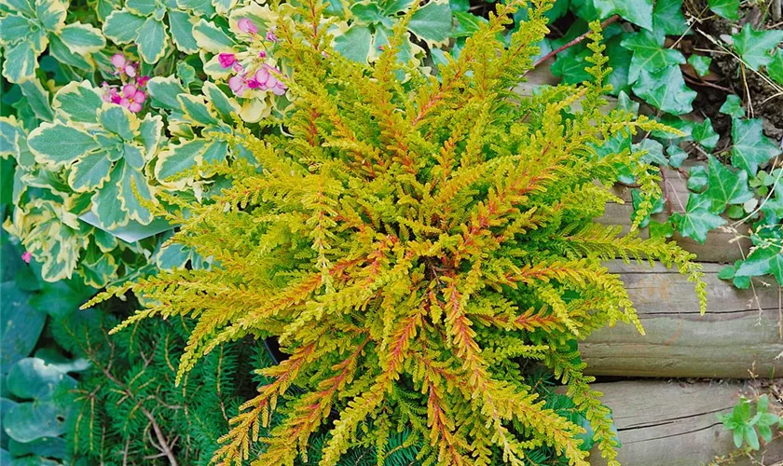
The true length of the pink flower cluster seen at <252, 77>, not its pixel size, is 0.05 m.
For the green leaf seen at <60, 143>, the width is 0.03 m.
To fit around the ivy leaf seen at <666, 90>, the fingers should spread 0.05 m.
